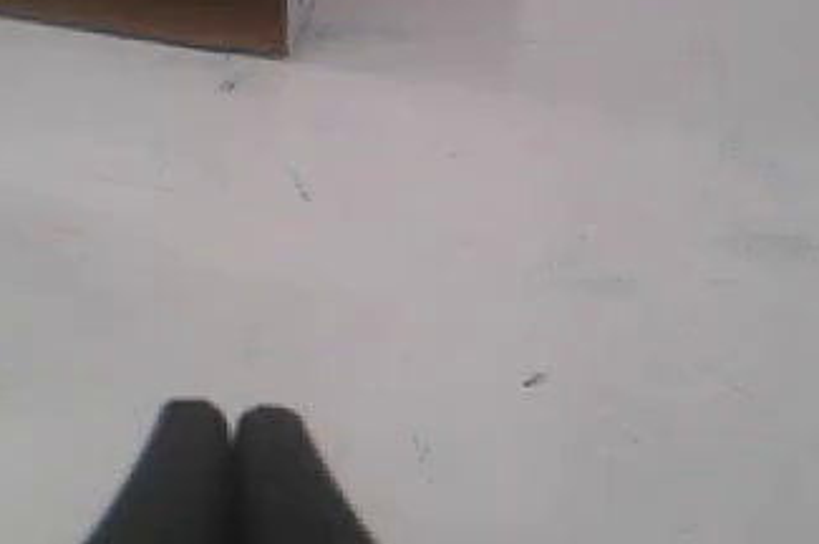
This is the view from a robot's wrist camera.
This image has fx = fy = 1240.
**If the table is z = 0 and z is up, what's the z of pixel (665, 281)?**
about 0.0 centimeters

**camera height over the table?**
about 25.3 centimeters

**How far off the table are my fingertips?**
about 15.6 centimeters

